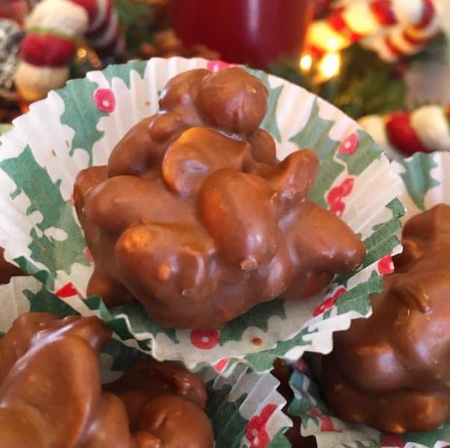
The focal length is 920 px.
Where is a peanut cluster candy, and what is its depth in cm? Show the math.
Pixel: (208, 209)
Endpoints: (83, 171), (361, 260)
Size in pixels = sqrt((361 - 83)^2 + (260 - 171)^2) = 292 px
True size ≈ 4.5 cm
Depth = focal length * true size / size in pixels = 920 * 4.5 / 292 = 14.2 cm
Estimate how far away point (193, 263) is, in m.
0.14
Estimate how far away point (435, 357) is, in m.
0.15
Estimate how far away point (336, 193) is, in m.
0.17
